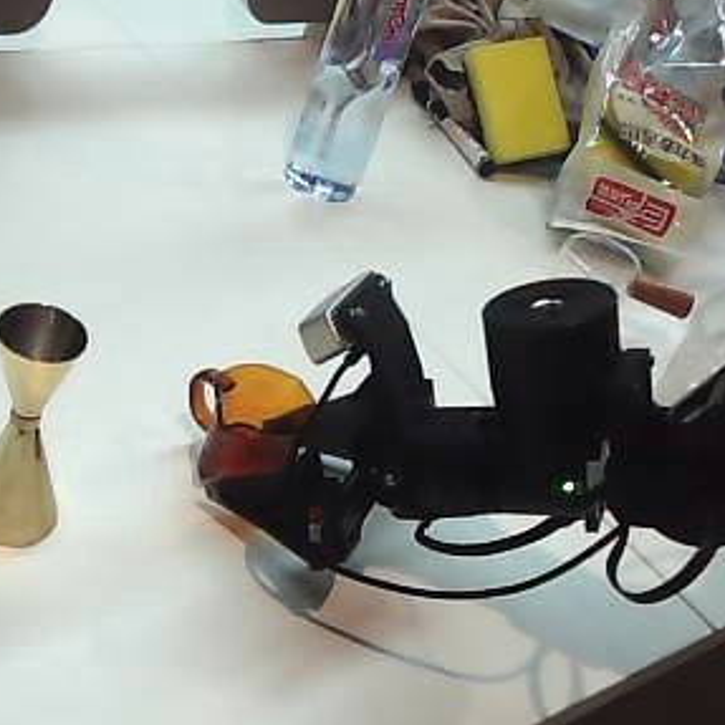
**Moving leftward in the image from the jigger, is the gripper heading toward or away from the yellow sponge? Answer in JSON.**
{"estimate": "away from"}

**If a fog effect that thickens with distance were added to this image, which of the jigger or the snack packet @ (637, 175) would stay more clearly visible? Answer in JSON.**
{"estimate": "the jigger"}

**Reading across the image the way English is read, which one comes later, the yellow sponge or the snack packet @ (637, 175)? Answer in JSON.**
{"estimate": "the snack packet"}

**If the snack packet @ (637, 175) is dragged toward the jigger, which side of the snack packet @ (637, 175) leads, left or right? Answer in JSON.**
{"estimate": "left"}

